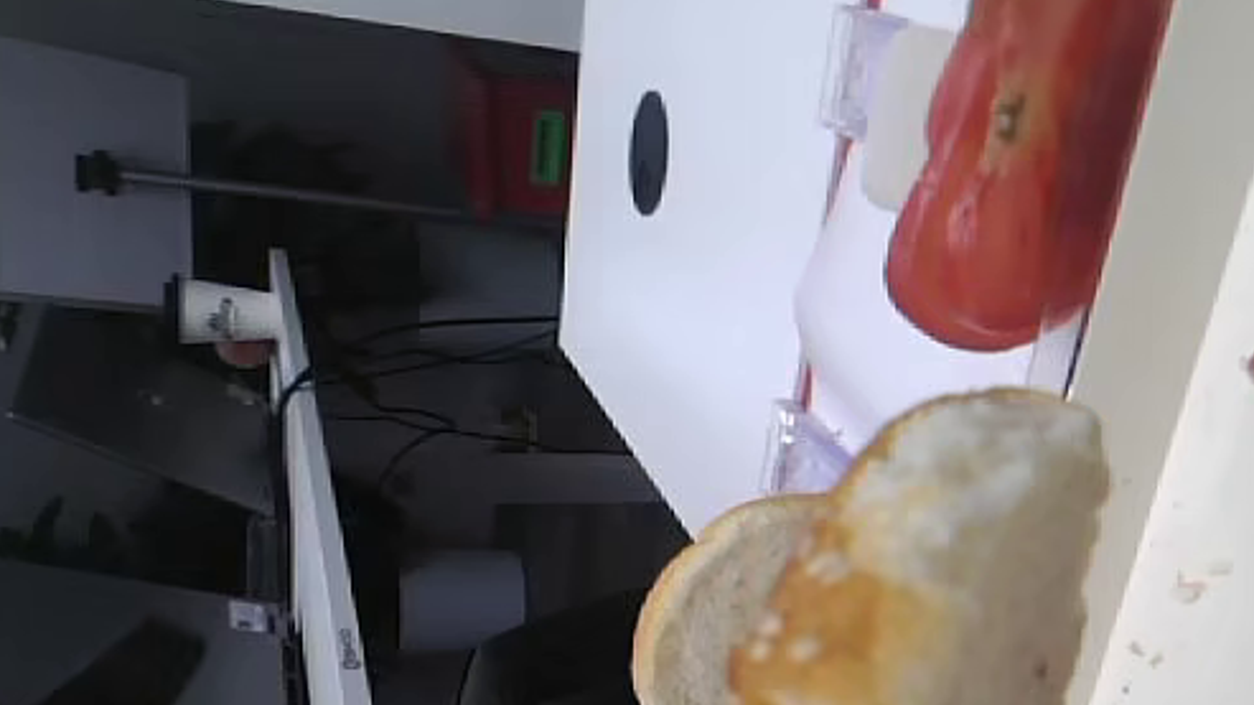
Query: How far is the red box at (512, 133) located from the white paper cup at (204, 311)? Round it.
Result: Roughly 17 in in a straight line.
